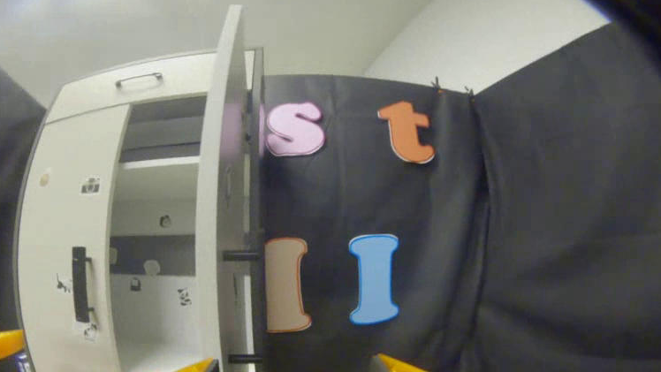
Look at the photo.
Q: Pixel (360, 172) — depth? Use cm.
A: Depth: 86.8 cm.
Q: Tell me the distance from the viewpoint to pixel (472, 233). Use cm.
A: Roughly 84.5 cm.
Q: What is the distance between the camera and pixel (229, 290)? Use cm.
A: The depth is 21.3 cm.
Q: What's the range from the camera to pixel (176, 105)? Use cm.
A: About 50.6 cm.
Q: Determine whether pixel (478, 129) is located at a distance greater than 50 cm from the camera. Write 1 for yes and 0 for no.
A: 1
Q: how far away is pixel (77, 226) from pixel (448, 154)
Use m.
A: Roughly 1.047 m.
